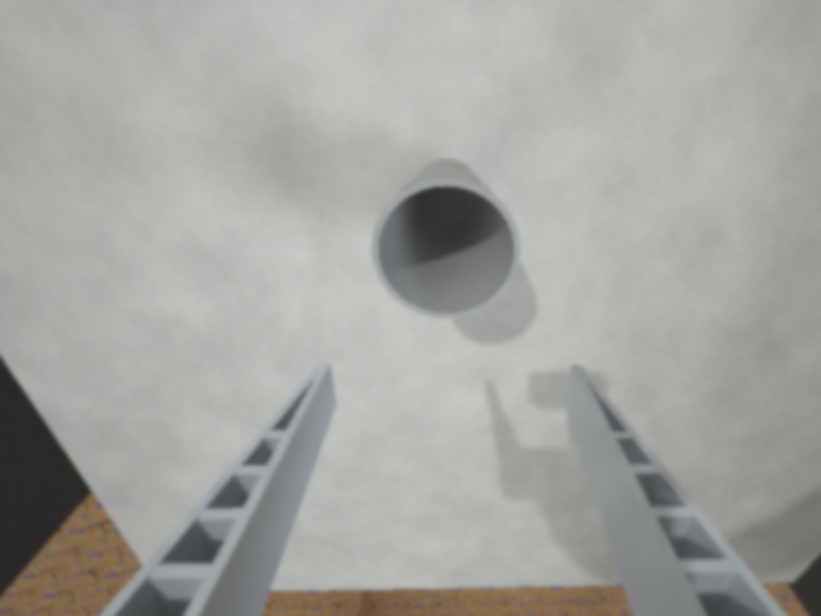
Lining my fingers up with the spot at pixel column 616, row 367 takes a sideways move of 0.147 m right.
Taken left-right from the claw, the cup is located 0.006 m left.
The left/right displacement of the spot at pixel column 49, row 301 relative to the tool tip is 0.312 m left.
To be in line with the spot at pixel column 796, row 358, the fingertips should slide 0.314 m right.
